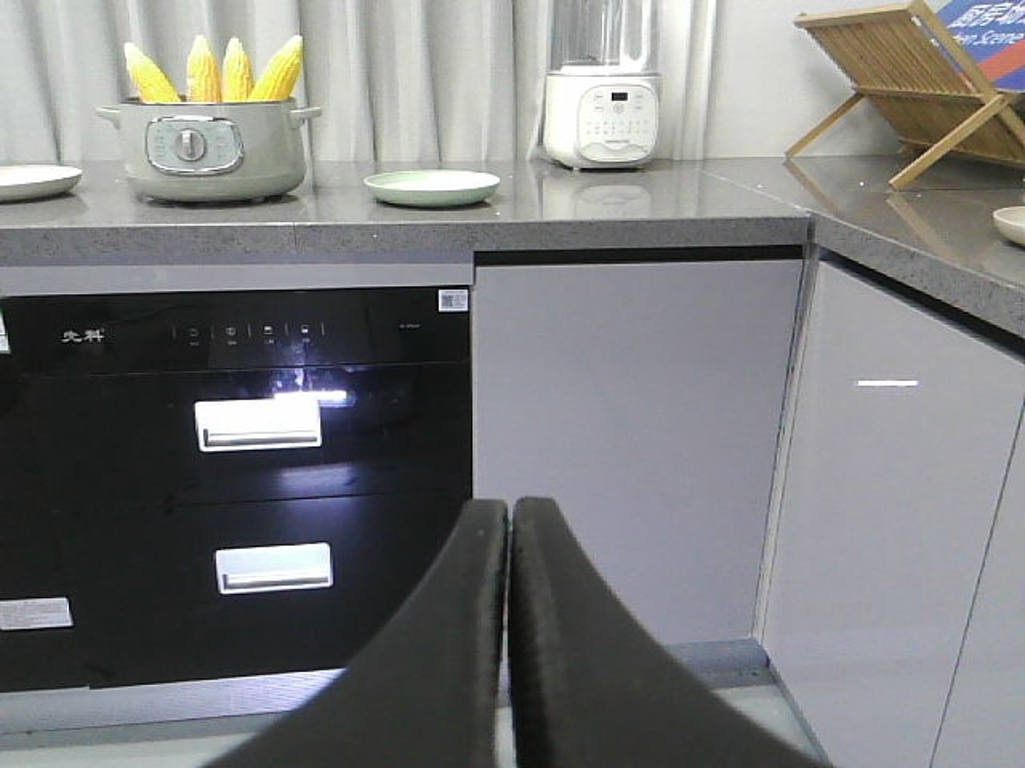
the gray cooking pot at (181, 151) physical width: 128mm
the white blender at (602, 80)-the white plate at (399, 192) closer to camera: the white plate
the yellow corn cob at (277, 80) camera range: 1140mm
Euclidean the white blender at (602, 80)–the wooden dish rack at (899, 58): 488mm
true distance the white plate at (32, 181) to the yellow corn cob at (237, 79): 319mm
